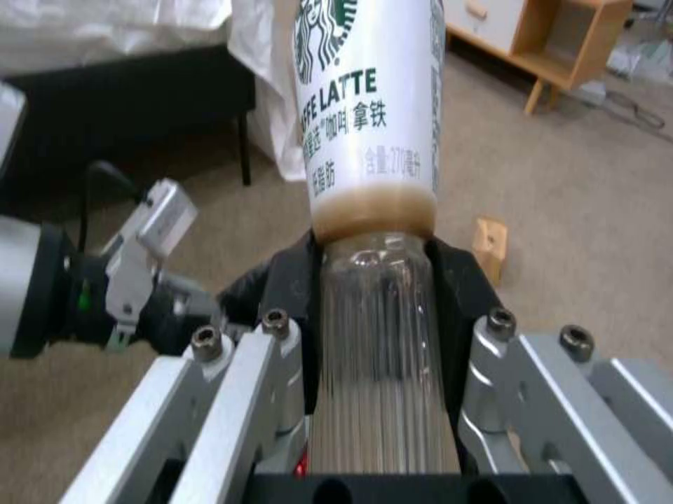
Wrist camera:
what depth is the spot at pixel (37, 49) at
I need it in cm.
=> 62.6 cm
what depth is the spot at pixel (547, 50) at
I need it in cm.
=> 163.7 cm
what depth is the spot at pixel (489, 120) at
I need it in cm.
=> 148.4 cm
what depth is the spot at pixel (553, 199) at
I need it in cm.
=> 116.0 cm
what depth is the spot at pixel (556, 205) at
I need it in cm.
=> 113.9 cm
